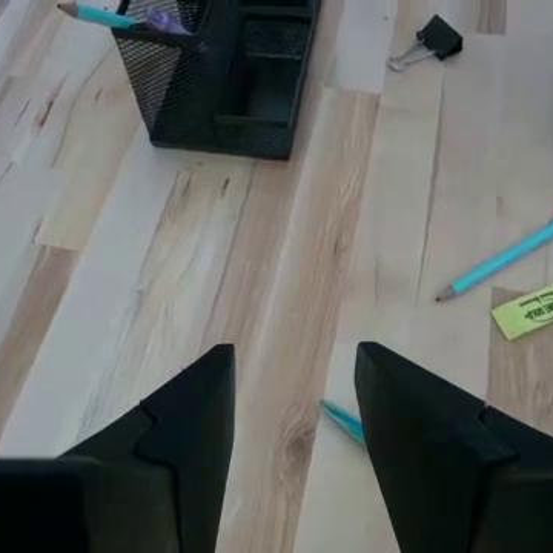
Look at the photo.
(1) Someone sees this photo reflected in a mirror. Which half, left or right, should they look at to find the black clip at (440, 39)?
[A] left
[B] right
Solution: [A]
(2) In a list sorted by decreasing x-coordinate, would an object exactly at the image centre come before or after the black clip?
[A] after
[B] before
Solution: [A]
